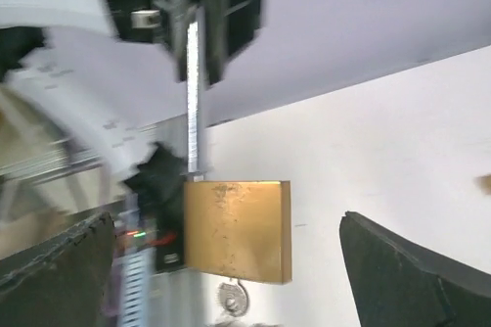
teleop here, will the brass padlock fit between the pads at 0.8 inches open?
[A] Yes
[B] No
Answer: B
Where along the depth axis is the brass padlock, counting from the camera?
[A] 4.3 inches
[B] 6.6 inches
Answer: B
